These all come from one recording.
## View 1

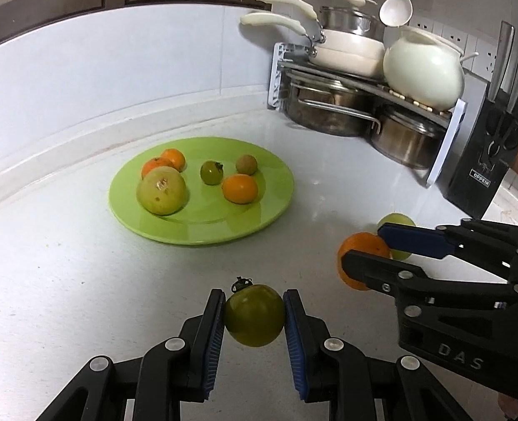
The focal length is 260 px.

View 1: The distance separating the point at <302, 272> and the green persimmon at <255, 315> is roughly 5.2 in.
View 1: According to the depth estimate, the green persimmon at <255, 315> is 3.9 in from the camera.
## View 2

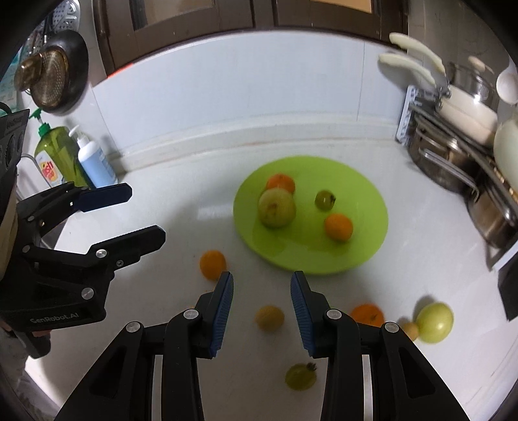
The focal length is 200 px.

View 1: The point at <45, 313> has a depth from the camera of 6.0 in.
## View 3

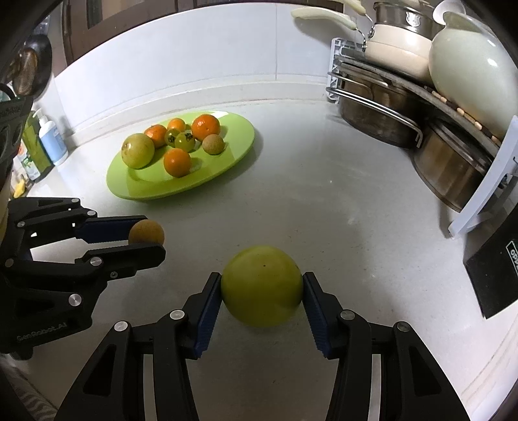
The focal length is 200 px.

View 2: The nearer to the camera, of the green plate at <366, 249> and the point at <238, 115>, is the green plate at <366, 249>.
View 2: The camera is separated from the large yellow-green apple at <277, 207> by 9.0 in.
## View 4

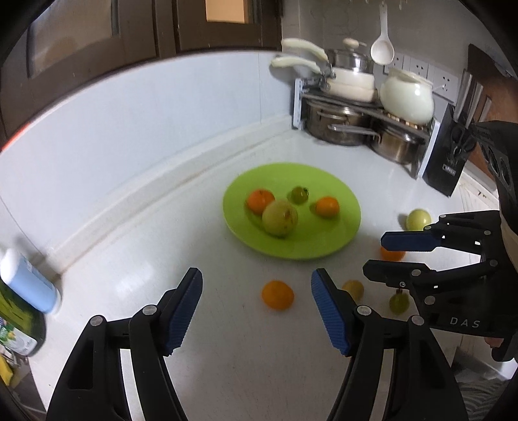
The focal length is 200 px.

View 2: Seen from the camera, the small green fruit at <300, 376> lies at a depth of 5.3 in.
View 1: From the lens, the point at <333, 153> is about 16.8 in away.
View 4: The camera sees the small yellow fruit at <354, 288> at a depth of 7.8 in.
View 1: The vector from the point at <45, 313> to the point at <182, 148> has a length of 11.1 in.
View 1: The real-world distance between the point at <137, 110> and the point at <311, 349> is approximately 18.0 in.
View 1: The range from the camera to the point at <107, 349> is 5.7 in.
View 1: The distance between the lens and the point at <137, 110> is 15.5 in.
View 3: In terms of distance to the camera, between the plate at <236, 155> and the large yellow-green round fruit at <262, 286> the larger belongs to the plate.
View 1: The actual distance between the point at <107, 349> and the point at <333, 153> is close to 16.7 in.
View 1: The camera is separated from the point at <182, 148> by 14.1 in.
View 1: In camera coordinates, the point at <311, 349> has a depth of 2.9 in.
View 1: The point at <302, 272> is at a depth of 8.8 in.
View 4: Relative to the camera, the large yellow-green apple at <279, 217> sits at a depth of 9.6 in.
